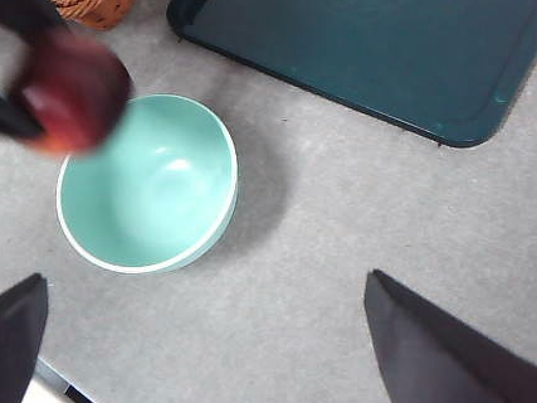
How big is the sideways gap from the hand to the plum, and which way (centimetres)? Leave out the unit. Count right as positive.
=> -5.6
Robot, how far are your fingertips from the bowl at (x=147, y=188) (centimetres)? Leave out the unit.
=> 27.6
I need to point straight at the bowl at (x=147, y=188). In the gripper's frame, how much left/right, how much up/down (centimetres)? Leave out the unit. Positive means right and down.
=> (-4.1, 9.3)
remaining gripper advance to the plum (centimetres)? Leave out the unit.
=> 12.6
